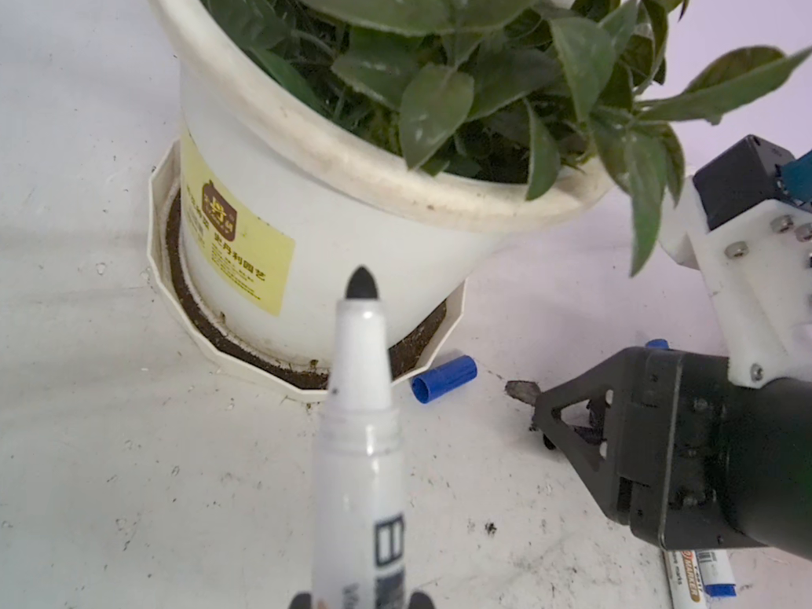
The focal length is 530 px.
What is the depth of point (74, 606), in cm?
18.5
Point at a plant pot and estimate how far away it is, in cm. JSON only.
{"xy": [297, 203], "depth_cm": 15.4}
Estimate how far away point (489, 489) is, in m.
0.260
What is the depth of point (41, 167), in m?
0.253
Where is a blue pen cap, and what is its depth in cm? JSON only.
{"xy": [449, 376], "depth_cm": 26.7}
